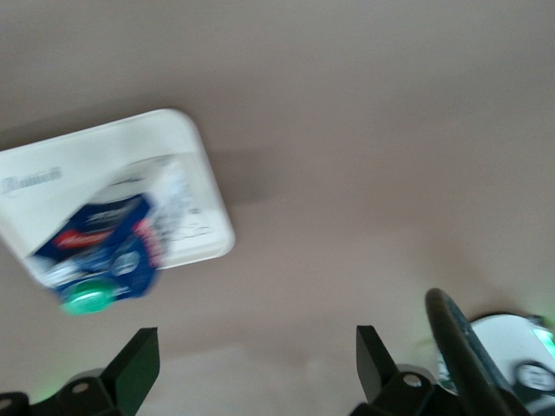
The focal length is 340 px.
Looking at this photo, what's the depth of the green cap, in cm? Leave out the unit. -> 26.0
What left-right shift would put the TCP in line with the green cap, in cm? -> left 13.7
